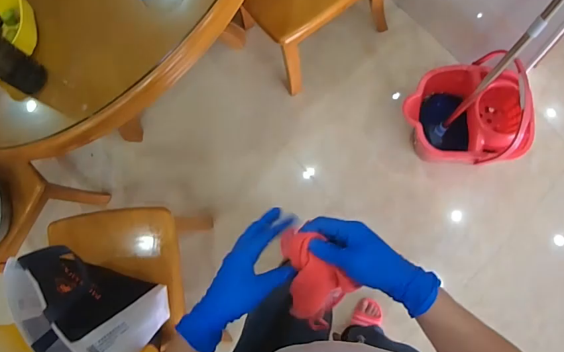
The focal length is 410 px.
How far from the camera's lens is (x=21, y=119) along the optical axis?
0.767 metres

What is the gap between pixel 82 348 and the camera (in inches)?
27.86

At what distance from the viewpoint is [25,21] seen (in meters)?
0.735

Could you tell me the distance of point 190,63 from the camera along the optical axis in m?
0.808

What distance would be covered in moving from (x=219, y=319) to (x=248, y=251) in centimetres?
9.5

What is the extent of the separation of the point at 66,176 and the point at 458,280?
1.634 m

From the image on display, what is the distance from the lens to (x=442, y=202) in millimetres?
1407

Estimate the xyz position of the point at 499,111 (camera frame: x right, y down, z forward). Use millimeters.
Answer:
(710, -187, 1191)

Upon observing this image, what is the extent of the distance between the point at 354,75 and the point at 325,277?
3.851 ft

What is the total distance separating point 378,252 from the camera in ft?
1.429

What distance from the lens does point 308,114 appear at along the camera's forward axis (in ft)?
4.791

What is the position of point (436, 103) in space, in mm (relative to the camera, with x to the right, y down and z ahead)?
(502, -222, 1249)

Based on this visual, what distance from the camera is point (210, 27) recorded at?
80.2cm

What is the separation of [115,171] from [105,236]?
0.591 metres

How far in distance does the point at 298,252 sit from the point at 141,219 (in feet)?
2.357

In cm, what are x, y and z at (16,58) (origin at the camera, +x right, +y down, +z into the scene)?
(-54.8, -21.1, 68.3)

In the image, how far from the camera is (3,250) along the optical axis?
1.116 metres

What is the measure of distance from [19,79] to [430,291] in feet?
2.820
